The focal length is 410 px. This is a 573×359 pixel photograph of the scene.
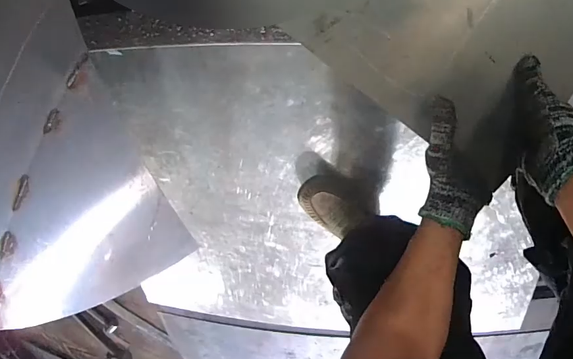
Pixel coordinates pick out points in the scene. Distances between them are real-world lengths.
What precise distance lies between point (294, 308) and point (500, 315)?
60.9 cm

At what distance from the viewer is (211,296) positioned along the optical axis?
1.21 meters

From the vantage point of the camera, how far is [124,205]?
0.79 m

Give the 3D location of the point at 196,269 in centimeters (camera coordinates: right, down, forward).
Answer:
(-27.8, 26.0, 116.1)

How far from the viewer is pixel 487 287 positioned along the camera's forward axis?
997 millimetres

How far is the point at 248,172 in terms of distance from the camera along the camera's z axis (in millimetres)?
931

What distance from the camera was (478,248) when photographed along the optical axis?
944 millimetres

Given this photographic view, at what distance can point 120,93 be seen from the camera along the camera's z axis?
2.795 ft

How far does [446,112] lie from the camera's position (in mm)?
410

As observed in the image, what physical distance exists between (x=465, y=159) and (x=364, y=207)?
1.607 feet

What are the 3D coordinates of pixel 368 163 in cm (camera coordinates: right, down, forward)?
(17.7, -3.5, 85.7)

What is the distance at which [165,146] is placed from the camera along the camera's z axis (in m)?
0.94

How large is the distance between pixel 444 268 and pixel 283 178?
1.765 feet

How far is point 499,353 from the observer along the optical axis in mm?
1159

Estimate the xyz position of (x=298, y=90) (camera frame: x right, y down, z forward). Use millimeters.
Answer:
(21, -174, 796)
